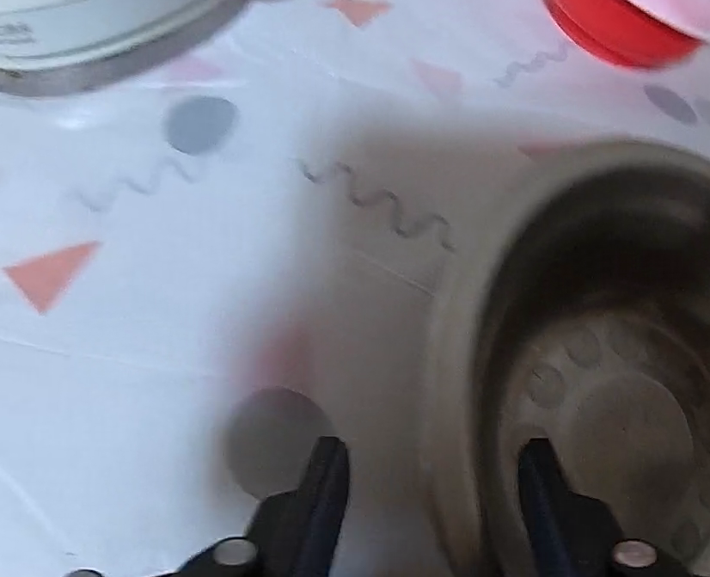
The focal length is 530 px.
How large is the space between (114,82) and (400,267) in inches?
5.48

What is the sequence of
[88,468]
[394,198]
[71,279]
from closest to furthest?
1. [88,468]
2. [71,279]
3. [394,198]

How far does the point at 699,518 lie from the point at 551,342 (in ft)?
0.291

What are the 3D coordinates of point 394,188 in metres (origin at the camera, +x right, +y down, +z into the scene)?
(0.014, -0.035, 0.182)

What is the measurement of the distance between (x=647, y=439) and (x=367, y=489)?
0.098 meters

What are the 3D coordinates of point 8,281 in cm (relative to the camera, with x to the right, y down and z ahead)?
(-12.0, -0.4, 15.2)

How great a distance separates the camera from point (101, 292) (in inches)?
6.11

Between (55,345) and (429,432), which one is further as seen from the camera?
(55,345)

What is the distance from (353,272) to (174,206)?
0.065 meters

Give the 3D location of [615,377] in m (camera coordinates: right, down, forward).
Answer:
(0.089, 0.031, 0.164)

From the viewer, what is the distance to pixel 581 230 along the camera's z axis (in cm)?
14.7

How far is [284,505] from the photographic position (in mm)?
90

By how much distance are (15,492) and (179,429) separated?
59 millimetres

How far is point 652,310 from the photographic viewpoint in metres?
0.169

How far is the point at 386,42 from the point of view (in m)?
0.213

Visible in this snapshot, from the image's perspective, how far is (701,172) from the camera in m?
0.142

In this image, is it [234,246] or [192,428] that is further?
[234,246]

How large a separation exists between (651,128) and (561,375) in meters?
0.146

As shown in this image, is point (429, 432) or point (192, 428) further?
point (192, 428)

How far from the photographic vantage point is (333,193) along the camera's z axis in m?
0.178

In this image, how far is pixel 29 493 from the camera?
0.128 metres

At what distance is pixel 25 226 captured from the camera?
0.160 metres

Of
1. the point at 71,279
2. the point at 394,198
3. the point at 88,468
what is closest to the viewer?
the point at 88,468
